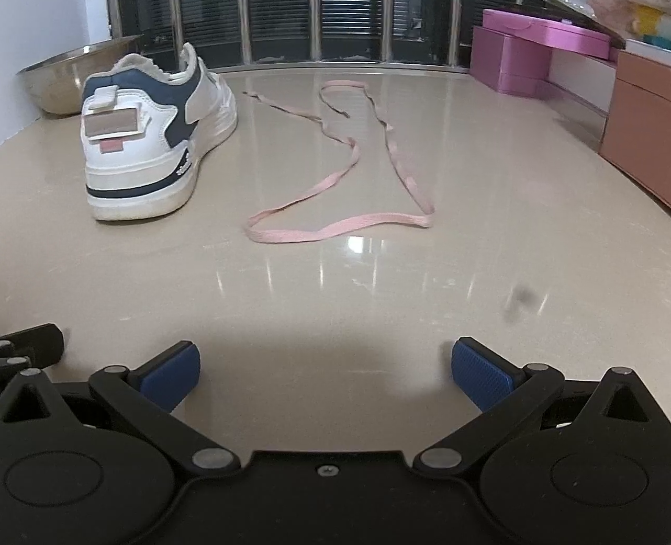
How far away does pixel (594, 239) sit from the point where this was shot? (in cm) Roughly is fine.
23
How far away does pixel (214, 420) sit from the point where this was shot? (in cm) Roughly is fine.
14
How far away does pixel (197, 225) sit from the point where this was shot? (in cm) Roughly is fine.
24
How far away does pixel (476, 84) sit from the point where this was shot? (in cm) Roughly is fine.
57
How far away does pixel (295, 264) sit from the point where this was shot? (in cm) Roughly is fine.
21
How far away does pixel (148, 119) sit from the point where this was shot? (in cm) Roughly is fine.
20
